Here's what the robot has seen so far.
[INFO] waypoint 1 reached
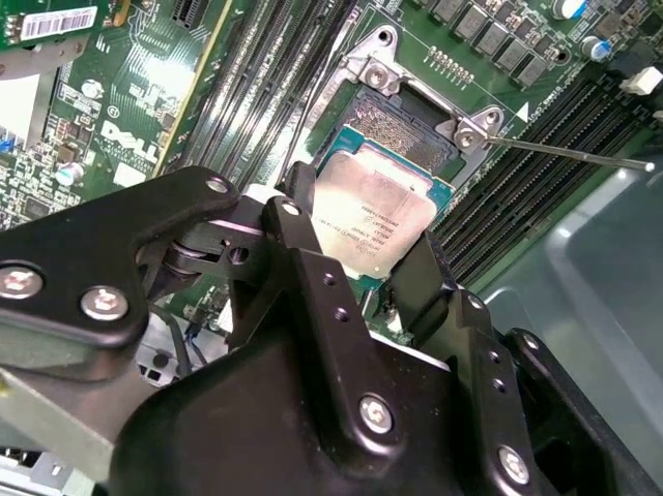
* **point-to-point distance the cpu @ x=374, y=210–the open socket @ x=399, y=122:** 5cm
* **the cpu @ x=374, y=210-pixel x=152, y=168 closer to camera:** the cpu @ x=374, y=210
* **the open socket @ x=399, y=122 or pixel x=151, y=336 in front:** the open socket @ x=399, y=122
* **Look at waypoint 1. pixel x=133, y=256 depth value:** 8cm
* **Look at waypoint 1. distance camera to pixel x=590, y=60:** 16cm
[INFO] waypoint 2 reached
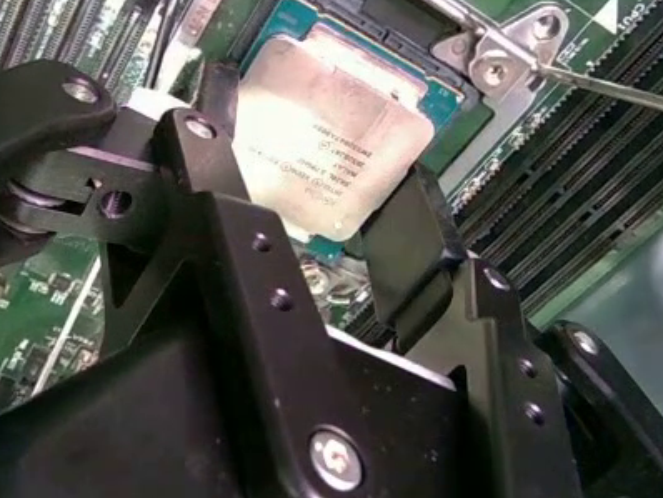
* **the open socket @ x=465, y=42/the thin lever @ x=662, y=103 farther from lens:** the open socket
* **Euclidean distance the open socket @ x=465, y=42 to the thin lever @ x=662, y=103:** 4cm
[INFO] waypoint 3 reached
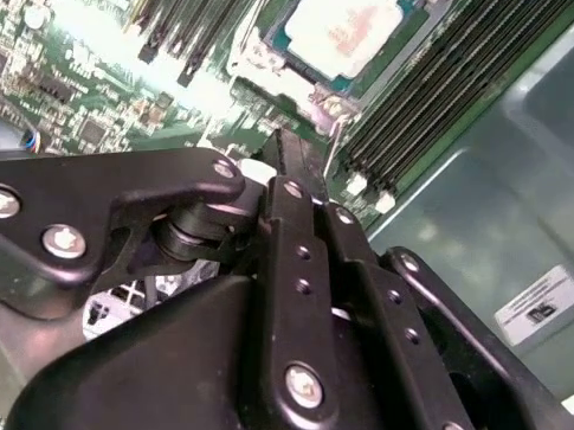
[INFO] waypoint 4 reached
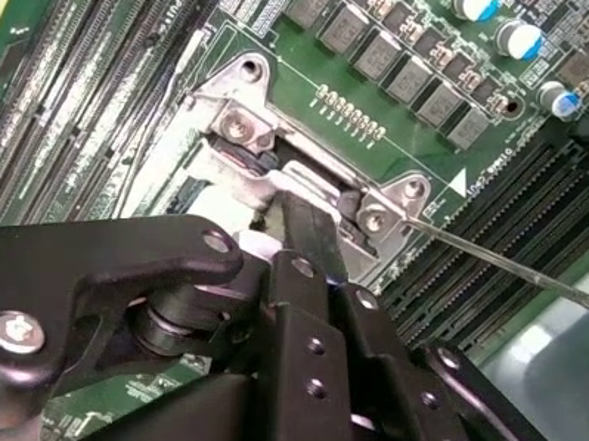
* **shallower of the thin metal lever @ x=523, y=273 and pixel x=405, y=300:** the thin metal lever @ x=523, y=273
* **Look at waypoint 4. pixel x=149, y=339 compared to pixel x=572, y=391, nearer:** pixel x=149, y=339
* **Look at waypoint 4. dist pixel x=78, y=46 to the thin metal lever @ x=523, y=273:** 12cm
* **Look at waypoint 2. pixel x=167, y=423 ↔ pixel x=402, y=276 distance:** 8cm
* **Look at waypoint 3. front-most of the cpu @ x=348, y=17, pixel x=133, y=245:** pixel x=133, y=245
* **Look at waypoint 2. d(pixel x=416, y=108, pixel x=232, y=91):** 4cm
